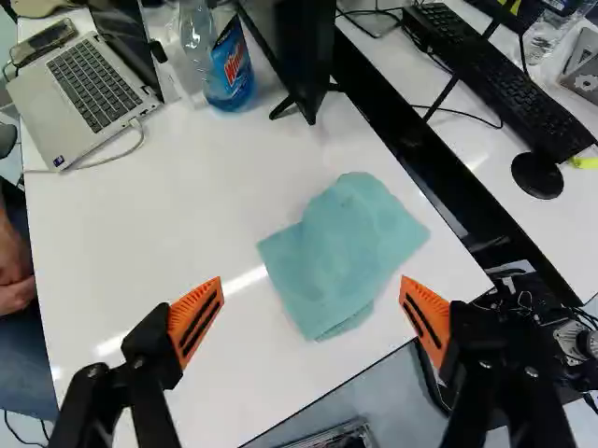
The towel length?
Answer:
about 23.0 centimeters
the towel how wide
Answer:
about 16.2 centimeters
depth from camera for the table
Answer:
about 35.3 centimeters
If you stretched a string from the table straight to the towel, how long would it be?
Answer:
about 27.7 centimeters
